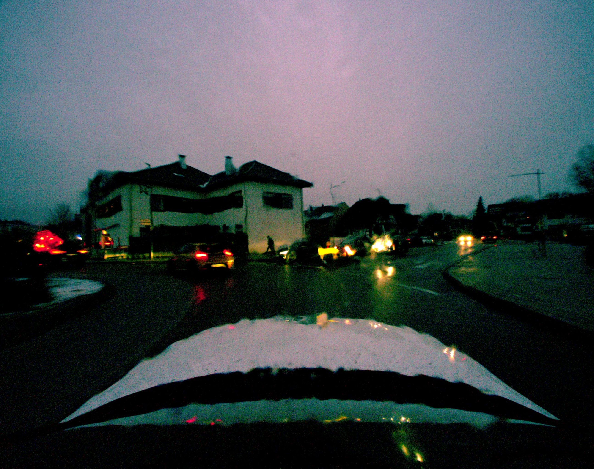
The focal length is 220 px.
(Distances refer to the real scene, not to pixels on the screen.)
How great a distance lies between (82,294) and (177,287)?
6.97ft

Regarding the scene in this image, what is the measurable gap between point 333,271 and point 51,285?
28.3 ft

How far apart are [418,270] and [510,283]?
3996 millimetres

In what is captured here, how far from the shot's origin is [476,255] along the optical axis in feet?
54.8

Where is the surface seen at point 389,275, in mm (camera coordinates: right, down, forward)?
(3481, 1649, 8711)

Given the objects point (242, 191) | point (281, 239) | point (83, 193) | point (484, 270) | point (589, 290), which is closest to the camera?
point (589, 290)

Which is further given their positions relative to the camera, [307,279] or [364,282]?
[307,279]

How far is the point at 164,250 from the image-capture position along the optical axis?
19.6 metres

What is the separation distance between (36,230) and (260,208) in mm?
31852

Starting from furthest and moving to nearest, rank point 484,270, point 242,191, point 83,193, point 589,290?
point 83,193, point 242,191, point 484,270, point 589,290

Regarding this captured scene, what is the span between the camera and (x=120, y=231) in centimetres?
2222

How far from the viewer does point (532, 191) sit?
25396mm

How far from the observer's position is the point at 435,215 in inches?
1518

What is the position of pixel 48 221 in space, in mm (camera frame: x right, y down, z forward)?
(-34293, -1556, 30208)

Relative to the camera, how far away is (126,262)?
56.8 feet

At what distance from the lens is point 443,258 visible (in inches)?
629

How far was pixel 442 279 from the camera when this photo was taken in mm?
7916

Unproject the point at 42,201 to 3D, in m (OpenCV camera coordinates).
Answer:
(-34.57, -4.23, 29.74)

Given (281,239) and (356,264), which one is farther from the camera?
(281,239)

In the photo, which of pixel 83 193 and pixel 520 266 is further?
pixel 83 193

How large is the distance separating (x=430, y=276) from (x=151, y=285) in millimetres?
10109

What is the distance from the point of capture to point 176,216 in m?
24.2

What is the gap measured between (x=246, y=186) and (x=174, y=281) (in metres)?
15.3
